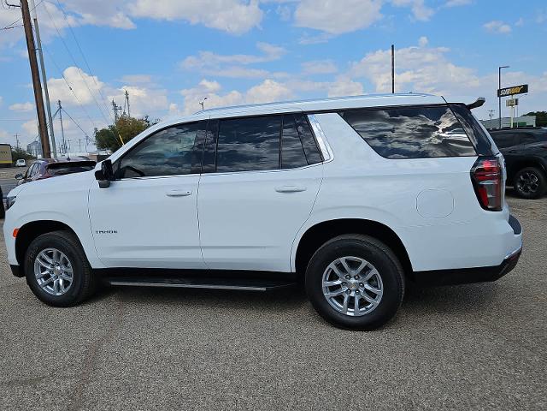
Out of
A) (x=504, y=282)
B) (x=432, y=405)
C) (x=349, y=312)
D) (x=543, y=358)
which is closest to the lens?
(x=432, y=405)

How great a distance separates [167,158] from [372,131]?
1902 mm

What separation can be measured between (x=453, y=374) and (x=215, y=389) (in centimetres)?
158

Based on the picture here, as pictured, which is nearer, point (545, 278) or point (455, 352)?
point (455, 352)

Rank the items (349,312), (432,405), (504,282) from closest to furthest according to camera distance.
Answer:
(432,405) → (349,312) → (504,282)

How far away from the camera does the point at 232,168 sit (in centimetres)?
413

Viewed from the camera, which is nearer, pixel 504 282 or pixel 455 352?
pixel 455 352

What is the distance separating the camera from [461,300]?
4477mm

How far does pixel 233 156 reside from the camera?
4.16 meters

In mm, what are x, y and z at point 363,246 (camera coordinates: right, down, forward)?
(725, 327, 3725)

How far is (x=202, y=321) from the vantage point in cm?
419

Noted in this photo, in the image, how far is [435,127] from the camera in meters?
3.72

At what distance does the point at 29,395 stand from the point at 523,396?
3.10 m

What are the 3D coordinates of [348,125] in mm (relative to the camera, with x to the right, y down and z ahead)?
(628, -672, 3891)

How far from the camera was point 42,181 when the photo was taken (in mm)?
4781

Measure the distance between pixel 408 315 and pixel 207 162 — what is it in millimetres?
2269

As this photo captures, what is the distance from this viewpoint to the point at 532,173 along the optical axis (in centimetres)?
1067

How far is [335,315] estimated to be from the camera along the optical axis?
3863 millimetres

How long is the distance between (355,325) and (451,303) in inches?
46.6

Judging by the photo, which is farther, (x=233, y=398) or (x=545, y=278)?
(x=545, y=278)

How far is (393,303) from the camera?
3703 millimetres

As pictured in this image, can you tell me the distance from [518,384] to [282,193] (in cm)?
214

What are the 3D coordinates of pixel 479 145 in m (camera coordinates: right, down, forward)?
(1.60, -0.47, 3.60)
